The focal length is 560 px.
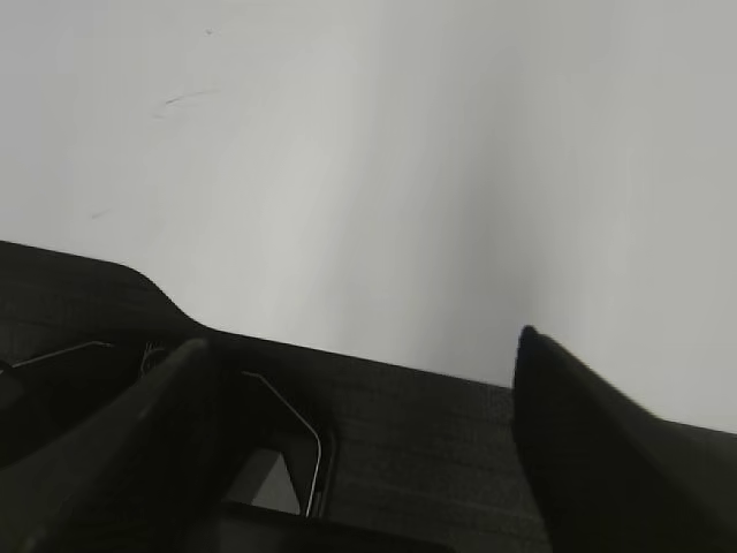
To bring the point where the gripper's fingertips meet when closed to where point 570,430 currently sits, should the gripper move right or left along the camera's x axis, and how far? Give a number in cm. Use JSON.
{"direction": "right", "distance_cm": 3.4}

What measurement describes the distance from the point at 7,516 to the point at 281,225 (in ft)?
0.83

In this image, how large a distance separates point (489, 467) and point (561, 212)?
2.649 ft

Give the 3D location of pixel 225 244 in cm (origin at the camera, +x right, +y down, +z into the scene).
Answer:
(-8.0, -0.6, 30.8)

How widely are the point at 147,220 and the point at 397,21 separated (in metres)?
0.18

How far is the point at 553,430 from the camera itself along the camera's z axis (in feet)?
0.33

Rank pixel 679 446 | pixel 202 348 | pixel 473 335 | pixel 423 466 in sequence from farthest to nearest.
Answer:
1. pixel 423 466
2. pixel 473 335
3. pixel 202 348
4. pixel 679 446

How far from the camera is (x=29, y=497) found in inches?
2.61

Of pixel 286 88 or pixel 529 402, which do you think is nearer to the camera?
pixel 529 402

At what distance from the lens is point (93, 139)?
0.31 m

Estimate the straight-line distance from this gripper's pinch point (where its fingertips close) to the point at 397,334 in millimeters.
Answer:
183

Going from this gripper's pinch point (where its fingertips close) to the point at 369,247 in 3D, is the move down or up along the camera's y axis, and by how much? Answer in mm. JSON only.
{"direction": "up", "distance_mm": 30}

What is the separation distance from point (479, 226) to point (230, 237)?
136 mm

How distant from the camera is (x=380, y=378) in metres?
1.01

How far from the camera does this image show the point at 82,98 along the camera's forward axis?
31.7cm

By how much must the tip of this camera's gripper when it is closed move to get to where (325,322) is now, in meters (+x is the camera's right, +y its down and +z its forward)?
(-0.024, 0.010, 0.183)

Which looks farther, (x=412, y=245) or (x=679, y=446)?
(x=412, y=245)

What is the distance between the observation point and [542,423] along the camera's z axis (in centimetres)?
10.5

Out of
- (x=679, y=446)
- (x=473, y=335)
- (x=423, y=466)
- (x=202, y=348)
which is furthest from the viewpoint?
(x=423, y=466)

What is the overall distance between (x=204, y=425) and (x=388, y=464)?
959 mm

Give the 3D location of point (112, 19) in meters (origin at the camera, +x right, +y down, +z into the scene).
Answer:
(-0.147, -0.134, 0.324)

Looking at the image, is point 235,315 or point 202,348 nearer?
point 202,348

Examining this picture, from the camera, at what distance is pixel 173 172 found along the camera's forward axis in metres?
0.31

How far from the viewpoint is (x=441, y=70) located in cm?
32.2

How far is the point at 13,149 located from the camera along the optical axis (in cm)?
31.3

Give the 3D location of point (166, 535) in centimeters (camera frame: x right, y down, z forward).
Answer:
(-3.4, 4.6, 9.3)

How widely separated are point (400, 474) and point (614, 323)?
0.79 metres
